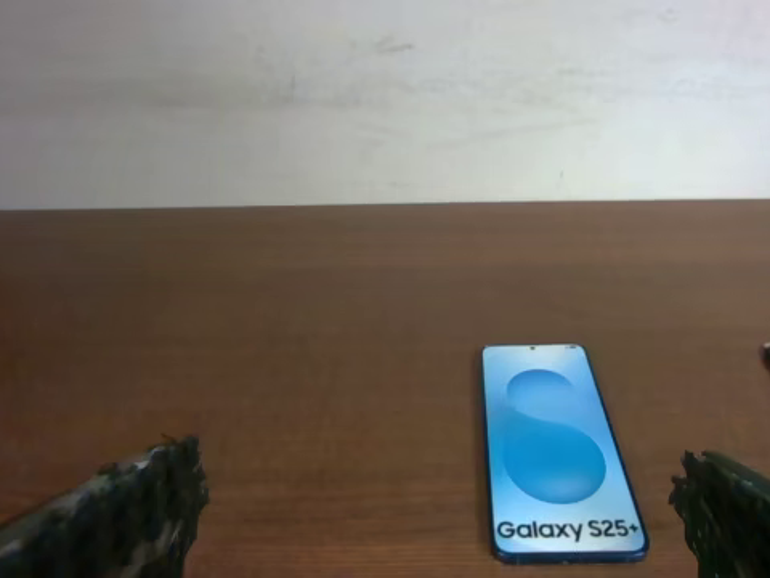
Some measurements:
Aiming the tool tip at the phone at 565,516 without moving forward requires 5.9 cm to the right and 14.6 cm down.
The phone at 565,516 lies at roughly 26.3 cm from the camera.
